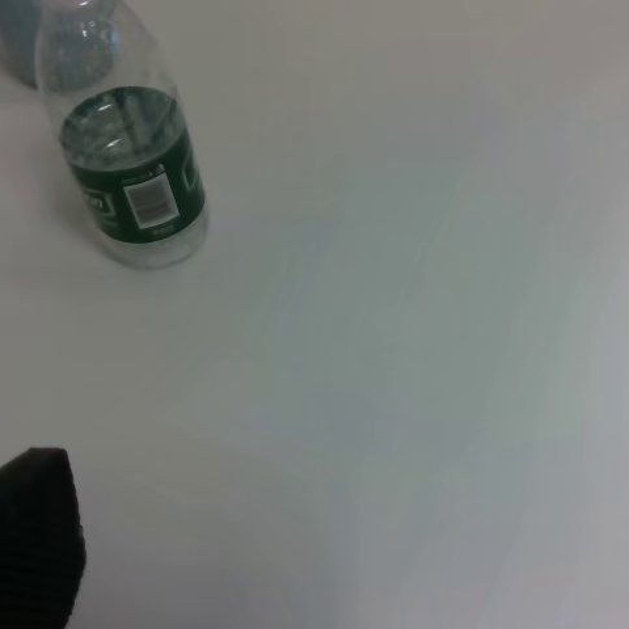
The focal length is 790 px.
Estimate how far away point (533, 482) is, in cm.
34.0
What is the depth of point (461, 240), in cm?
42.1
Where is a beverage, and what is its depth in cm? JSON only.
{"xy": [139, 248], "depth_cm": 38.9}
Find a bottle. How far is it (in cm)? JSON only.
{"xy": [131, 163], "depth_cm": 34.5}
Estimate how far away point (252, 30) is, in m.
0.527
